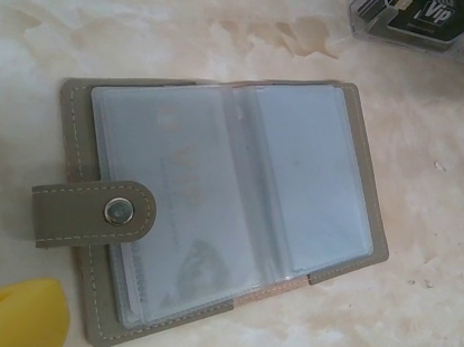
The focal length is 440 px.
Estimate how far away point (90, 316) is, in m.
0.16
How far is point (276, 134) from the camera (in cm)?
21.8
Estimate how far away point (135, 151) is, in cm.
17.9
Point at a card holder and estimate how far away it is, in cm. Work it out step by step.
Pixel: (271, 213)
Edges: (180, 80), (224, 310)
Size in the image = √((224 − 180)² + (310 − 80)²) = 234 px
Real size ≈ 10.5 cm
Depth = focal length × real size / size in the image = 440 × 10.5 / 234 = 19.7 cm
